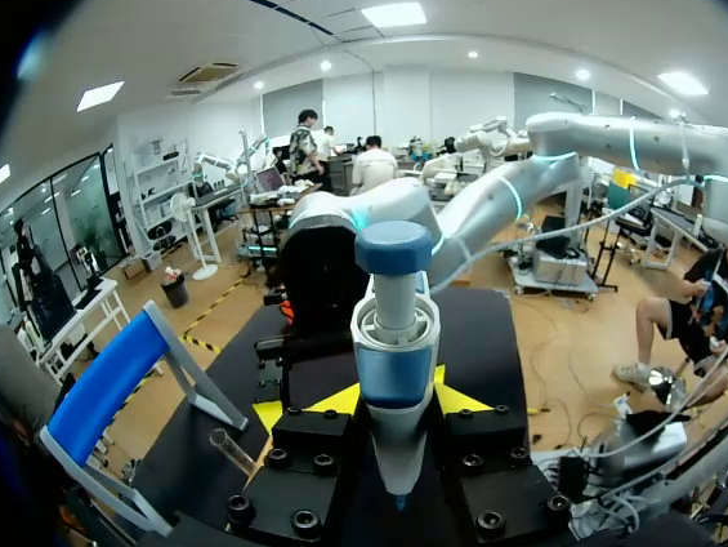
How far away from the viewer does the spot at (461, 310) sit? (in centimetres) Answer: Approximately 66.9 cm
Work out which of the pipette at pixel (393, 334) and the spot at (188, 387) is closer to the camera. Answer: The pipette at pixel (393, 334)
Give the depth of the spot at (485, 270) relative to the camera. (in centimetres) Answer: Approximately 231.2 cm
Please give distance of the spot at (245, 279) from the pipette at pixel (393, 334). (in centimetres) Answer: Approximately 277.2 cm
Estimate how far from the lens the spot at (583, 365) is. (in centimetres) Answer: Approximately 120.6 cm
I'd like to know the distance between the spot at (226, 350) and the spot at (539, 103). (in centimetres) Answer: Approximately 570.9 cm
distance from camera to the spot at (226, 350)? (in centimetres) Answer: Approximately 61.2 cm
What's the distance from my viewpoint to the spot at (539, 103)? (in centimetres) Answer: Approximately 358.3 cm
